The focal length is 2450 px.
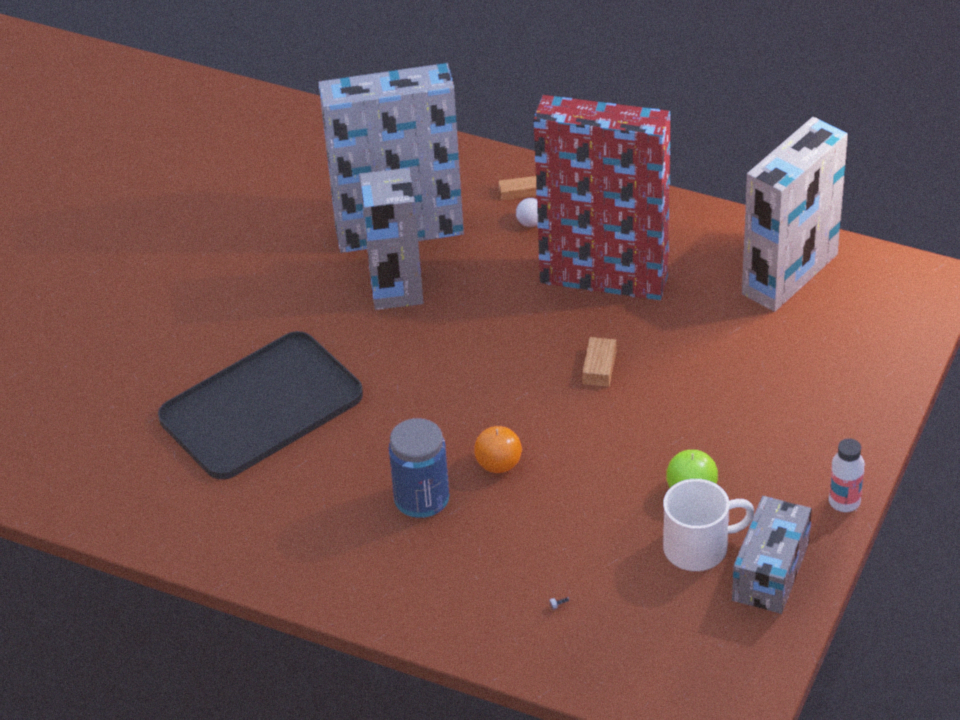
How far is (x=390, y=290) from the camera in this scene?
3559 mm

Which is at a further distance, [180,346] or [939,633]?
[939,633]

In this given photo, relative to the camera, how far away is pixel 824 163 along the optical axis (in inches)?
135.52

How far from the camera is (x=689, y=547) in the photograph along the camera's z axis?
3.181 meters

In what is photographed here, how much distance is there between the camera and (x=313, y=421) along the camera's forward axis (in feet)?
11.245

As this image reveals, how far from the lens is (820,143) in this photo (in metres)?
3.442

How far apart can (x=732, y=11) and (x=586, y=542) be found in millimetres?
2411

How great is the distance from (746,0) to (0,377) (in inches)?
96.05

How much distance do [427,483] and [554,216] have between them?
19.03 inches

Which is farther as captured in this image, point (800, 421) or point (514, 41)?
point (514, 41)

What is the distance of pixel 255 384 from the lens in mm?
3483

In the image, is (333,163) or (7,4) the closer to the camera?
(333,163)

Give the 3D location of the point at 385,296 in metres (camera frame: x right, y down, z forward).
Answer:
(-0.137, -0.092, 3.566)

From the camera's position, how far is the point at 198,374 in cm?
350.6

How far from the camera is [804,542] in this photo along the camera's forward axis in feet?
10.483

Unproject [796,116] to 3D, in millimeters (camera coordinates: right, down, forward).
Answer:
(664, -511, 5145)

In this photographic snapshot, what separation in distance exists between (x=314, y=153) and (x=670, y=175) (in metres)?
1.363
